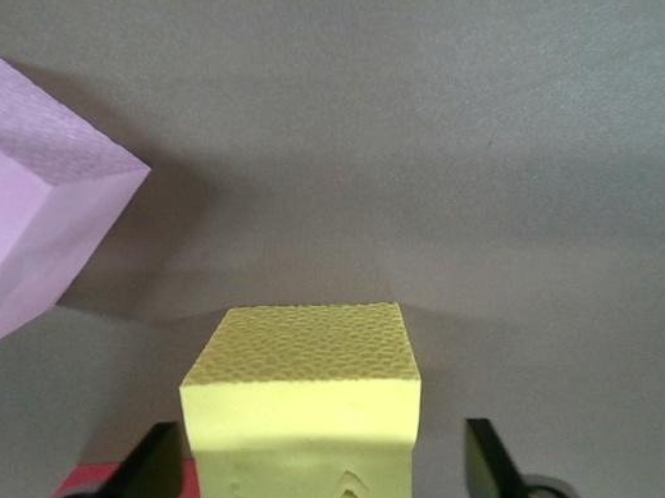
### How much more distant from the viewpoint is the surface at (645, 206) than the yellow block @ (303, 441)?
4.4 cm

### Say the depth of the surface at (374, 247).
17.6 cm

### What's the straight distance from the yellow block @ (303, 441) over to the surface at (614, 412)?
13.5 cm

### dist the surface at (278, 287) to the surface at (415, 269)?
5.0 cm

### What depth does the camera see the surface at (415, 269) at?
17.8 cm

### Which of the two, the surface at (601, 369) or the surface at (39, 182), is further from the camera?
the surface at (601, 369)

